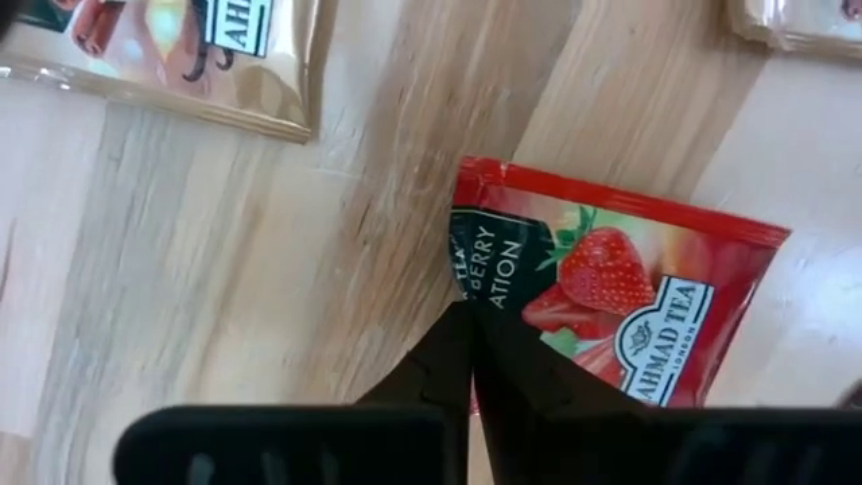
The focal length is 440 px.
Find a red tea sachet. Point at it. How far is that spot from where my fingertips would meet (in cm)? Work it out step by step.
Where the fingertips would meet: at (474, 323), depth ~ 11.0 cm
Red tea sachet: at (626, 270), depth ~ 10.4 cm
Ahead = object depth - fingertip depth = 10.4 - 11.0 = -0.6 cm
Right of the fingertips ~ 3.6 cm
Down from the fingertips ~ -1.4 cm
Straight-line distance = sqrt(ahead**2 + right**2 + down**2) = sqrt((-0.6)**2 + 3.6**2 + (-1.4)**2) = 3.9 cm
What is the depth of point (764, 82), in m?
0.097
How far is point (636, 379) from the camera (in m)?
0.112
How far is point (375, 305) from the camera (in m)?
0.109
